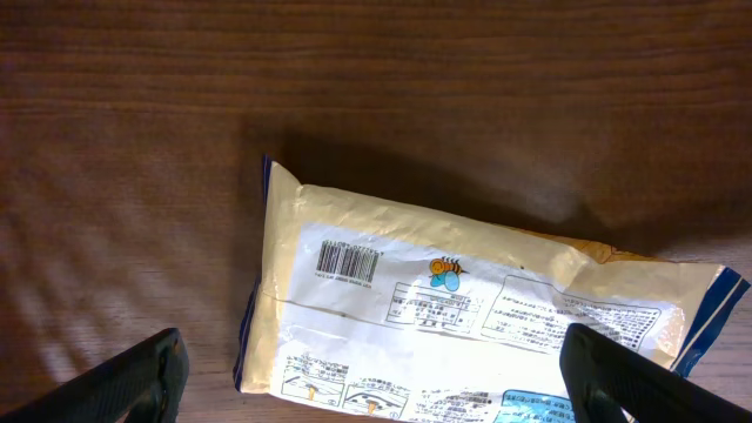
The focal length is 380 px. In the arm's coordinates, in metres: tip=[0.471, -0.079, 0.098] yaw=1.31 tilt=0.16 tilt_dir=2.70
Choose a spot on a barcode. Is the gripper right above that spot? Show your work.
Barcode: at (348, 260)
Spot straight below the gripper: (371, 242)
Error right in the picture ≈ -0.009 m
Error up in the picture ≈ -0.008 m
Picture right, in the arm's axes = (cos(yaw), sin(yaw)) = (cos(1.31), sin(1.31)) = (0.258, 0.966)
Picture up, in the arm's axes = (-sin(yaw), cos(yaw)) = (-0.966, 0.258)
Move = error right × picture right + error up × picture up = -0.009 × (0.258, 0.966) + (-0.008) × (-0.966, 0.258) = (0.005, -0.011) m
Target = tip + move = (0.471, -0.079) + (0.005, -0.011) = (0.476, -0.090) m
Length of the move = √(0.005² + (-0.011)²) = 0.012 m
Lined up (within 0.02 m)? 0.012 < 0.02, so yes
